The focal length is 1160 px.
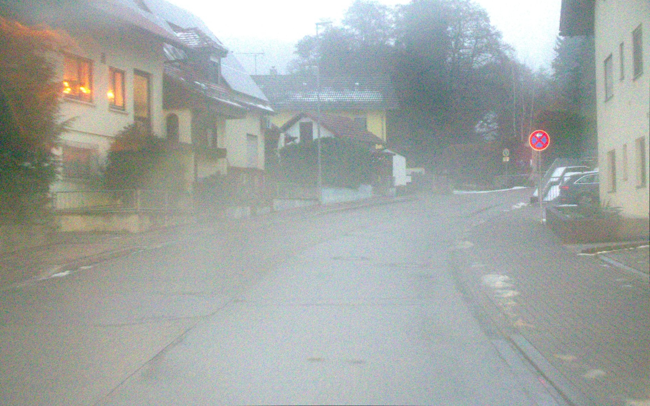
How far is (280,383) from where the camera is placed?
29.6 ft

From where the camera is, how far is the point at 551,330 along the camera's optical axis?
1212 cm

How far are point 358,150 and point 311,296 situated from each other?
39.7 meters

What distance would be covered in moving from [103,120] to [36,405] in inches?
1061

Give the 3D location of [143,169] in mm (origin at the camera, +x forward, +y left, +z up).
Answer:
(32651, 5043, 818)

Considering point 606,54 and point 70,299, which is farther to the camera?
point 606,54

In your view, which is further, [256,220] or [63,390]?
[256,220]

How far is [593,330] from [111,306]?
5.93m

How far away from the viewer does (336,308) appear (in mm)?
14135

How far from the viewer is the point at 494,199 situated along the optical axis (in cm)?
3422

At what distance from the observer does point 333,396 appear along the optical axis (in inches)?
333

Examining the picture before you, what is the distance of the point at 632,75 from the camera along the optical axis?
2937 cm

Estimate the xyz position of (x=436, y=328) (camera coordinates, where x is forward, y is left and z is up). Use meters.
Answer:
(12.26, -1.20, -1.36)

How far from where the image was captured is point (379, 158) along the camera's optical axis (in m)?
60.5

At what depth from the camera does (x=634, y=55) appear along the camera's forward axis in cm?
2907

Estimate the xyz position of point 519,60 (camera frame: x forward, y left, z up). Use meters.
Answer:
(33.75, -5.73, 4.01)

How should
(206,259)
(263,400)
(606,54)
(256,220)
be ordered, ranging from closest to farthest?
(263,400), (206,259), (606,54), (256,220)

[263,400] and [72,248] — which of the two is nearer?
[263,400]

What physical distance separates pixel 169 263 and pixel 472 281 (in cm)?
570

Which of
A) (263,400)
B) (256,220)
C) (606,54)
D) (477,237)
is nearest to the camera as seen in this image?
(263,400)

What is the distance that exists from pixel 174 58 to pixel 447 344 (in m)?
29.5

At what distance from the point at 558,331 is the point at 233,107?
31.4 m

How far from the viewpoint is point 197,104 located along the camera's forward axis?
39.5m
